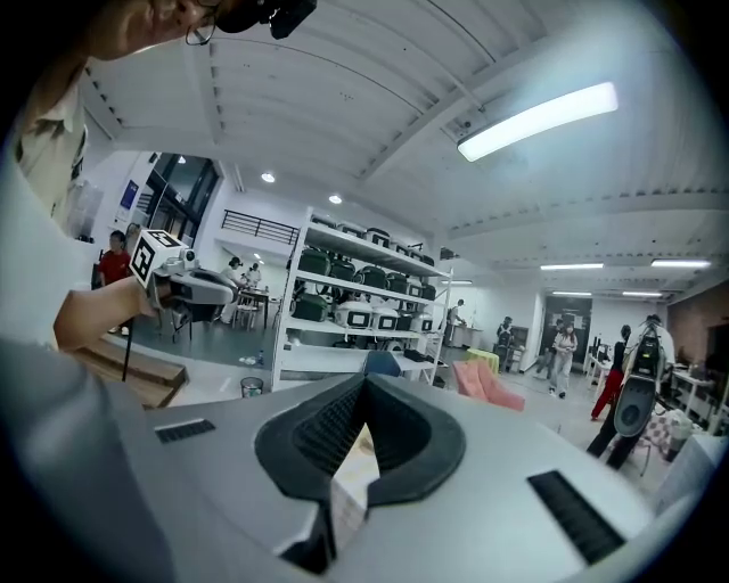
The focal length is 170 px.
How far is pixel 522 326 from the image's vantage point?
12.299 ft

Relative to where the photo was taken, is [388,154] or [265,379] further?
[265,379]

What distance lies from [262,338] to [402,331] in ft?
8.30

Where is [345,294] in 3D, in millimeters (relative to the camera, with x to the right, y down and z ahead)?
(-421, 98, 3321)

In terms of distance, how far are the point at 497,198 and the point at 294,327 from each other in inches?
111.26

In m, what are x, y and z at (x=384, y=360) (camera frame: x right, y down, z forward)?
(0.180, 0.747, 1.718)

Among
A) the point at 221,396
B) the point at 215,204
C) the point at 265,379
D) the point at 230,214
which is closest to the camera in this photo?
the point at 221,396

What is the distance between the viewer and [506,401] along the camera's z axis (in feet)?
4.21

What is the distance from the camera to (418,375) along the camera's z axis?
2.65 metres

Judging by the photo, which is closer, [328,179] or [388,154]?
[388,154]

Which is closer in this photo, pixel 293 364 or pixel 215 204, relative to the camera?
pixel 293 364

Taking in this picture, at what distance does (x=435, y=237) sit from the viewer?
2.76 meters

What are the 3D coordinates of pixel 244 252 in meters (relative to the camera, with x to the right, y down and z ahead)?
(-5.218, -1.579, 6.297)

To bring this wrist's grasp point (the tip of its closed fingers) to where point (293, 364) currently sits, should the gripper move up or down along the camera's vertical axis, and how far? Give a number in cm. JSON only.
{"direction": "down", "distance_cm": 60.9}

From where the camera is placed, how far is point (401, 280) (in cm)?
201.5

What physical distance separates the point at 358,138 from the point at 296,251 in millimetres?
1344

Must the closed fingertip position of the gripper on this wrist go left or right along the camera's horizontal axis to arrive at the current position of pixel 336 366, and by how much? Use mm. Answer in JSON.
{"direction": "left", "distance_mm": 293}

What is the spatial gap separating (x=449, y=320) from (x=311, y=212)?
5.42 m

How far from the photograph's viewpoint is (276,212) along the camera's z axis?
654.2 centimetres

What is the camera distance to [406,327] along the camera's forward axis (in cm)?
207.2

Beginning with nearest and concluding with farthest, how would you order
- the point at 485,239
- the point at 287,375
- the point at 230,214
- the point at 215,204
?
the point at 287,375 → the point at 485,239 → the point at 215,204 → the point at 230,214

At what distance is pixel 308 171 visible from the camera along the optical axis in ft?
6.04

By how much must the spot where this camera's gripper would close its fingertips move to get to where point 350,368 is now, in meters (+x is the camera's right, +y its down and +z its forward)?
(-0.161, 0.728, 1.493)

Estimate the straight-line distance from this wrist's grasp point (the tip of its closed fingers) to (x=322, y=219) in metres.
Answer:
1.78

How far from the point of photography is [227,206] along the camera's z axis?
5.59 metres

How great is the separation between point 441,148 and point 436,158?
15.8 centimetres

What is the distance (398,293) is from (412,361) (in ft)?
3.37
